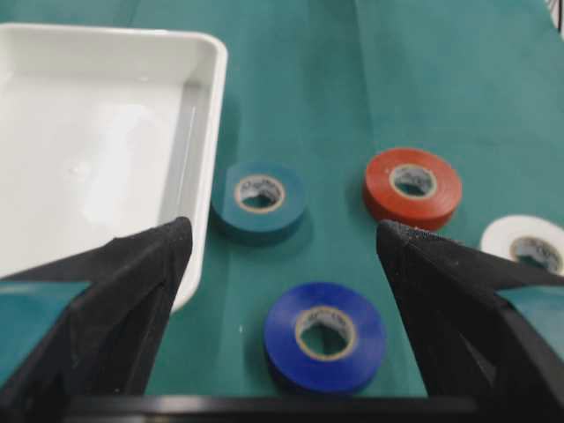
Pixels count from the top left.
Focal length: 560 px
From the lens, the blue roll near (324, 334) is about 36.0 cm away.
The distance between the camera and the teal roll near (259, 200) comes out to 43.2 cm.
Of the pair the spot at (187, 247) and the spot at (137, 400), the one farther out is the spot at (187, 247).
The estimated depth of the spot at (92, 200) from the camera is 42.0 cm.
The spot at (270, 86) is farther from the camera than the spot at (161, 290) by 38.4 cm.
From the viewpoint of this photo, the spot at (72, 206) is 41.5 cm away.
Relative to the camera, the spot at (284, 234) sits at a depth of 40.2 cm.
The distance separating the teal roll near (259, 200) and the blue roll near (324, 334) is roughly 12.1 cm.
